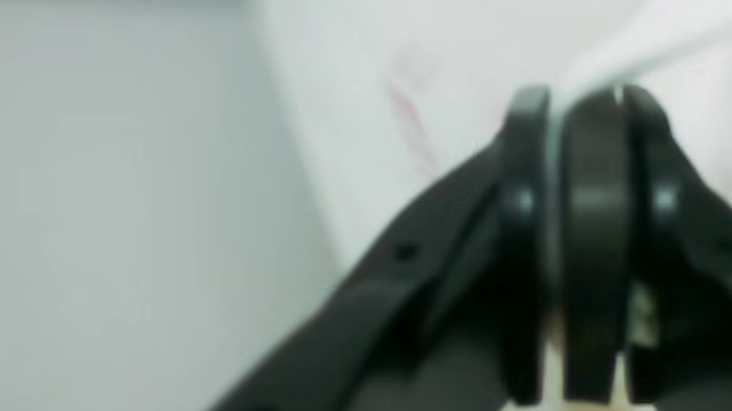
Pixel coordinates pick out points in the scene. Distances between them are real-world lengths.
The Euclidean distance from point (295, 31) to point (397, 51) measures 0.180 m.
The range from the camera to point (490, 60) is 0.427 m.
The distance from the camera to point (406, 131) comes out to 0.520 m.
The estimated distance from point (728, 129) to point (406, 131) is 0.267 m.
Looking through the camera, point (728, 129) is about 0.281 m away.
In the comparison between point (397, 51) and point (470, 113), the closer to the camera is point (470, 113).
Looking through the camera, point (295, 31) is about 0.676 m away.
